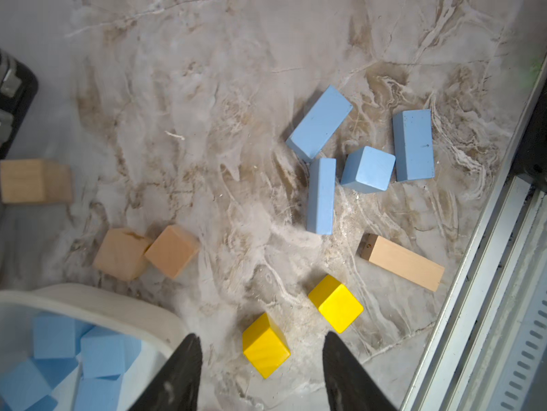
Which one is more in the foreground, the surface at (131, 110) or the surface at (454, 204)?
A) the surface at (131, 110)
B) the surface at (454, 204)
A

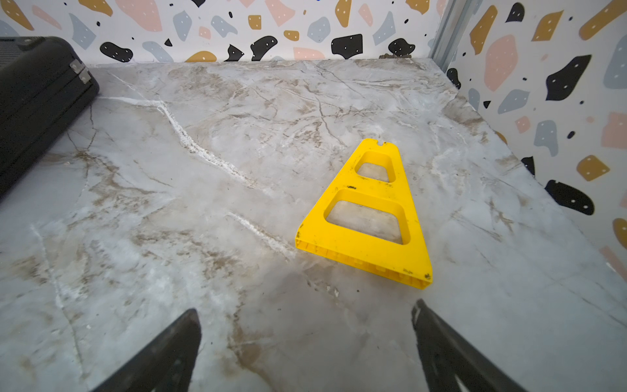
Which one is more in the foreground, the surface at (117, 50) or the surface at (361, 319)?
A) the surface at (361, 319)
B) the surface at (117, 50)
A

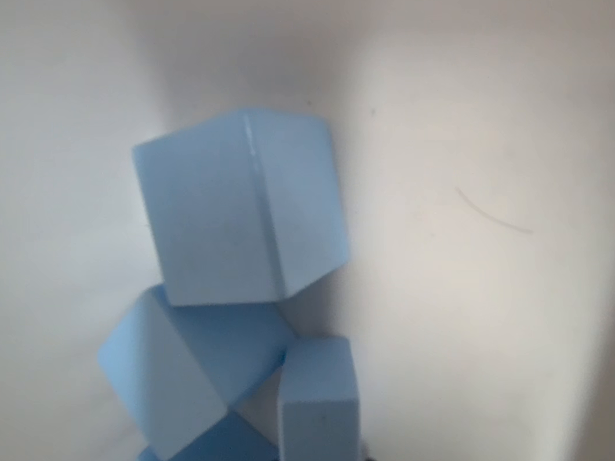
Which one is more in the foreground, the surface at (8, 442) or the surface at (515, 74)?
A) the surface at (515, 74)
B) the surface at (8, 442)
A

